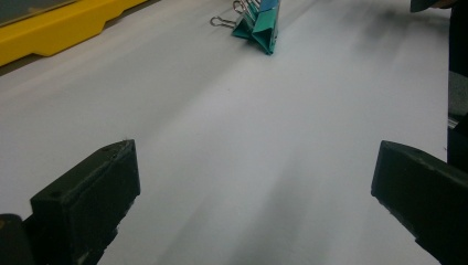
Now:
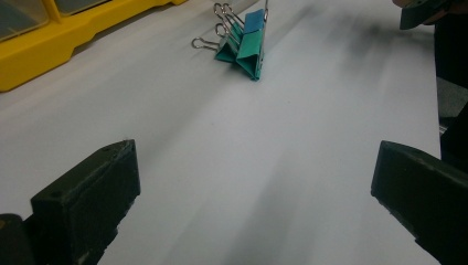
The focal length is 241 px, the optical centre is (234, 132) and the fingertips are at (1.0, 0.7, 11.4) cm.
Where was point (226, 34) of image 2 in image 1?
[243, 11]
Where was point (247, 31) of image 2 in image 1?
[263, 9]
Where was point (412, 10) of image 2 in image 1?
out of view
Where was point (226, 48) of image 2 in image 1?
[243, 24]
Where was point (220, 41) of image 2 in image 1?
[237, 19]
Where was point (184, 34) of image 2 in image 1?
[204, 13]
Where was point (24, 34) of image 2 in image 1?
[64, 6]
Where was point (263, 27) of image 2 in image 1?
[277, 6]
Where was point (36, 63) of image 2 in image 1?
[74, 33]
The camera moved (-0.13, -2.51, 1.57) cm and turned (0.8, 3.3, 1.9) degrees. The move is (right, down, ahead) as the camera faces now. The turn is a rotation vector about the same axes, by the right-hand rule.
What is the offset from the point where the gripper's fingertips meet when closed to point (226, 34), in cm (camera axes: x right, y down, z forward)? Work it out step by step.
In image 1: (243, 11)
Lens distortion: small
Corrected for the turn = (243, 11) rotated by (-0.8, -3.3, -1.9) degrees = (225, 15)
Disparity in y = 15 - 34 = -19 px
Pixels from centre = 15 - 132 = -117 px
Depth = (focal length * move down - pixels from centre * move ahead) / disparity = (241 * (-2.51) - (-117) * 1.57) / (-19) = (-604.91 - (-183.69)) / (-19) = -421.22 / (-19) = 22.2 cm
Right of the camera = (x - centre x) * depth / focal length = (226 - 234) * 22.2 / 241 = -0.7 cm
Down from the camera = (y - centre y) * depth / focal length = (34 - 132) * 22.2 / 241 = -9.0 cm
From the fingertips = (right, down, depth) - fingertips = (-0.7, -9.0, 22.2) - (1.0, 0.7, 11.4) = (-1.7, -9.7, 10.8) cm
Between the fingers? no
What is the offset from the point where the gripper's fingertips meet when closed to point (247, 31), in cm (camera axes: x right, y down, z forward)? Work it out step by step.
In image 1: (263, 9)
Lens distortion: small
Corrected for the turn = (263, 9) rotated by (-0.8, -3.3, -1.9) degrees = (245, 13)
Disparity in y = 13 - 31 = -18 px
Pixels from centre = 13 - 132 = -119 px
Depth = (focal length * move down - pixels from centre * move ahead) / disparity = (241 * (-2.51) - (-119) * 1.57) / (-18) = (-604.91 - (-186.83)) / (-18) = -418.08 / (-18) = 23.2 cm
Right of the camera = (x - centre x) * depth / focal length = (247 - 234) * 23.2 / 241 = 1.3 cm
Down from the camera = (y - centre y) * depth / focal length = (31 - 132) * 23.2 / 241 = -9.7 cm
From the fingertips = (right, down, depth) - fingertips = (1.3, -9.7, 23.2) - (1.0, 0.7, 11.4) = (0.3, -10.4, 11.8) cm
Between the fingers? no
